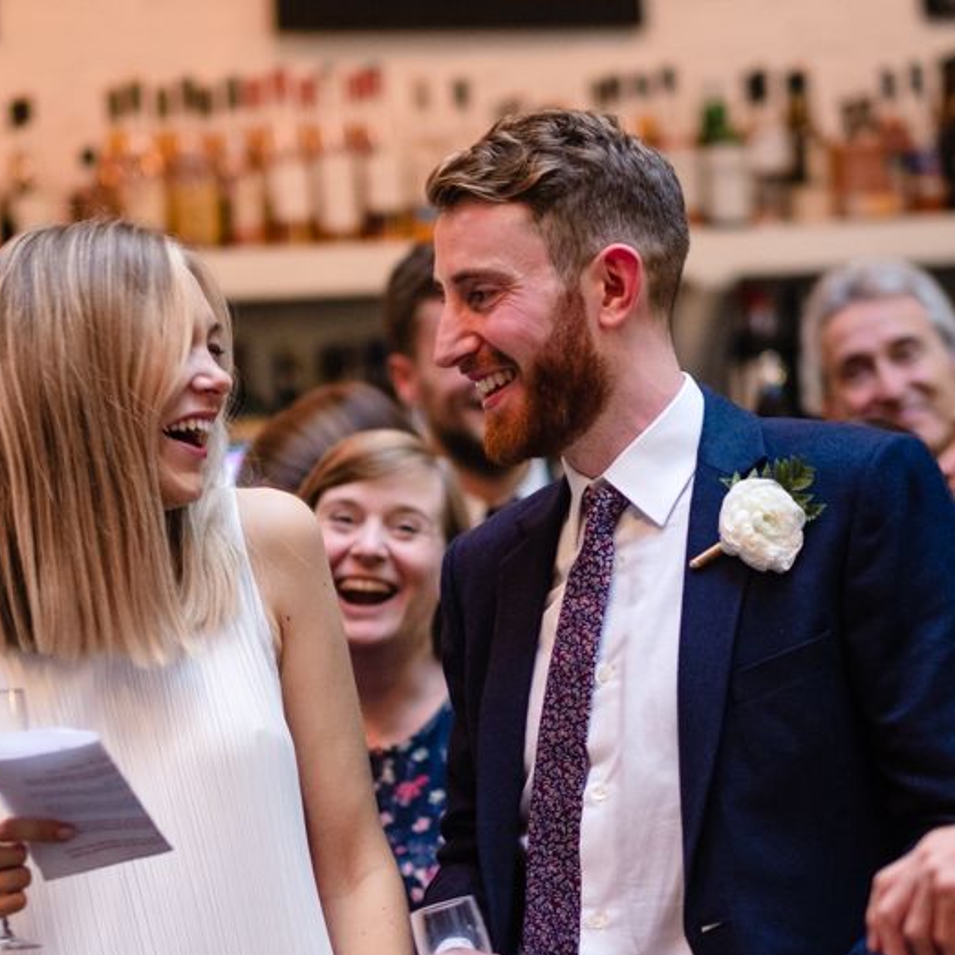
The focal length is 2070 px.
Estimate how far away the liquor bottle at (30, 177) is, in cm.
548.4
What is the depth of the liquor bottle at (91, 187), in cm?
555.9
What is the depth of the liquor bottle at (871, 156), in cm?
578.1
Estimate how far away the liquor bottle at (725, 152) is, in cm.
566.4
